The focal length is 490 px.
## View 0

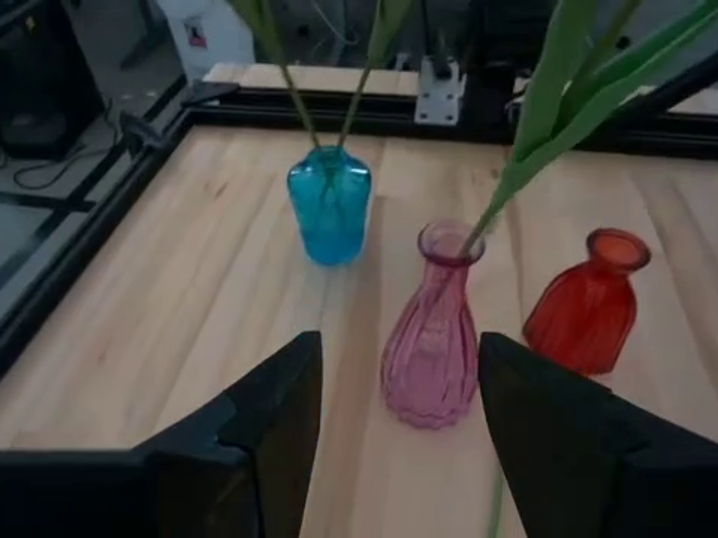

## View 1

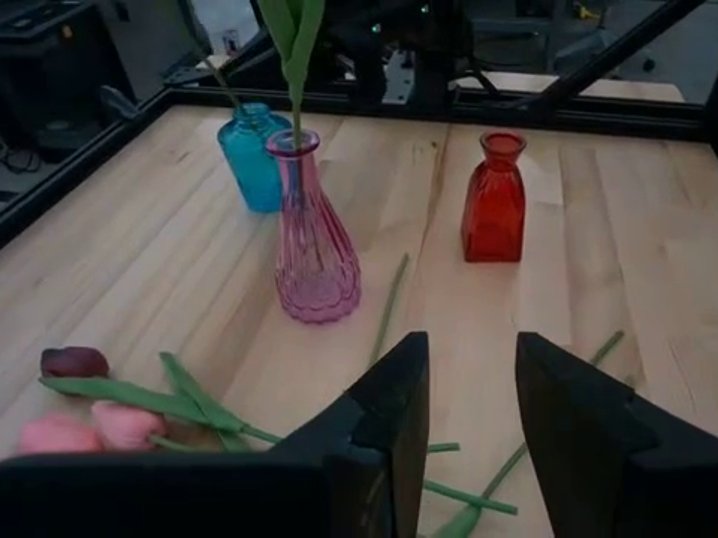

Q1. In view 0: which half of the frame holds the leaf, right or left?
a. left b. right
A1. b. right

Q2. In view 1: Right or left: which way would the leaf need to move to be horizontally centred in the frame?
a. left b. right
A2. b. right

